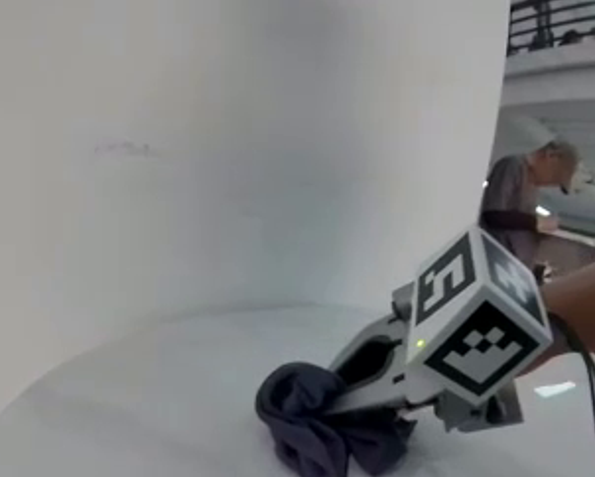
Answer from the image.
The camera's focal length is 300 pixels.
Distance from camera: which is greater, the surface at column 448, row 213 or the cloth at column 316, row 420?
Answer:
the surface at column 448, row 213
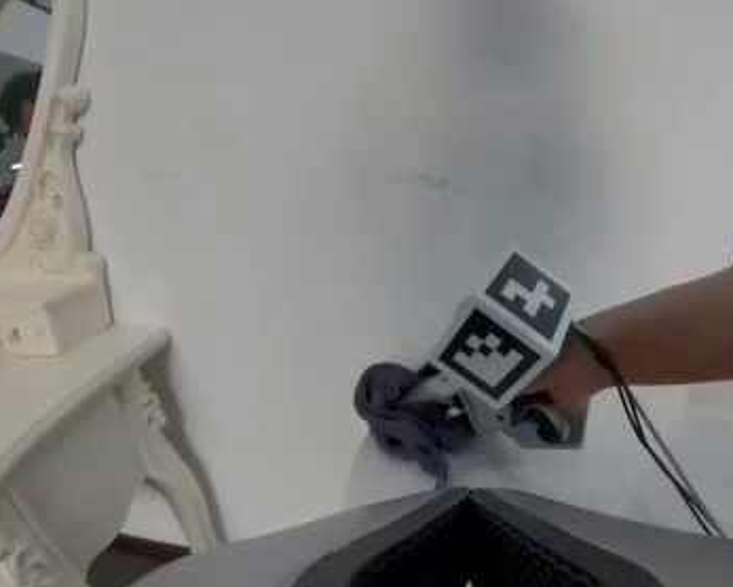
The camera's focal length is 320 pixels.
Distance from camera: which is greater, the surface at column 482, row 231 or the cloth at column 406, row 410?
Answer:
the surface at column 482, row 231
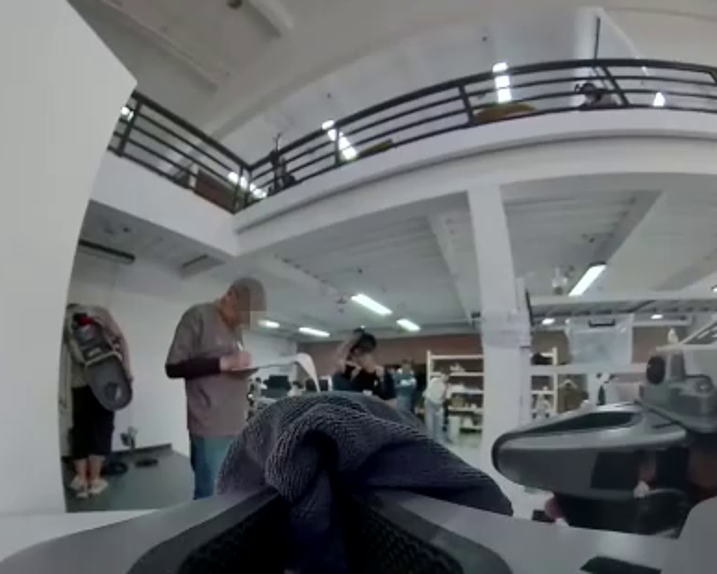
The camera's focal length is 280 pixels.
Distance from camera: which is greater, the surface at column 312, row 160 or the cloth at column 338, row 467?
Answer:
the surface at column 312, row 160
